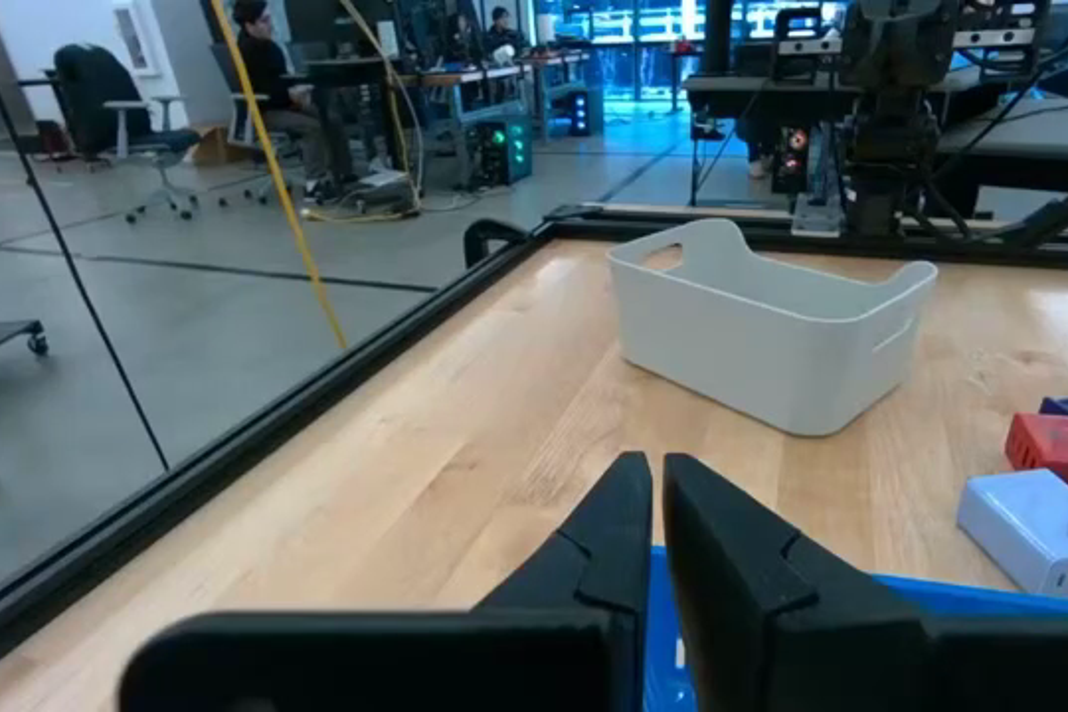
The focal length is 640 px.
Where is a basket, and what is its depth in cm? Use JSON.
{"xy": [782, 337], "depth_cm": 37.9}
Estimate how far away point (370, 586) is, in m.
0.306
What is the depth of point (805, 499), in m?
0.351
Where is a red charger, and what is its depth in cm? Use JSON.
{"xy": [1065, 444], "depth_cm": 33.7}
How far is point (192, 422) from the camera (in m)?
2.135
